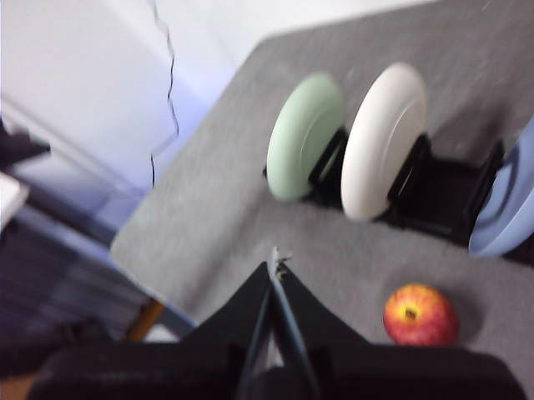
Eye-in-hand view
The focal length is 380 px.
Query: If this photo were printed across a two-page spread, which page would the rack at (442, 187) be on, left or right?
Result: Right
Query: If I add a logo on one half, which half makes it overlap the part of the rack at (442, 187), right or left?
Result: Right
